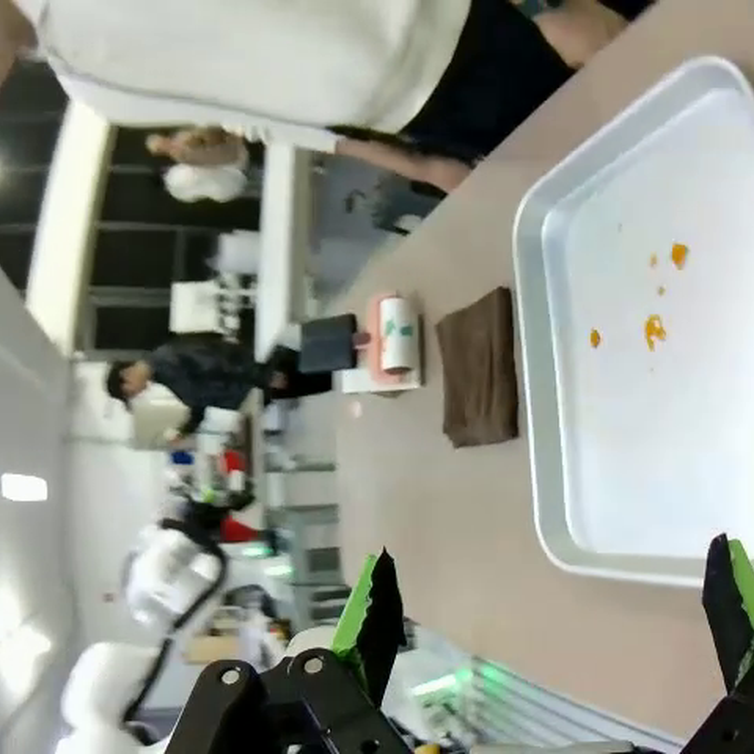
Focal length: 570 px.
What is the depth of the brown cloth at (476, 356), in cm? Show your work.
True size ≈ 16.0 cm
Opposite edges: (473, 304), (482, 443)
Size in pixels = √((482 − 473)² + (443 − 304)²) = 139 px
Distance = focal length × true size ÷ size in pixels = 570 × 16.0 ÷ 139 = 65.6 cm
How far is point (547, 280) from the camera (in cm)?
53.8
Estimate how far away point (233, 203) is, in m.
6.487
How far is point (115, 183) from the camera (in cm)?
588.3
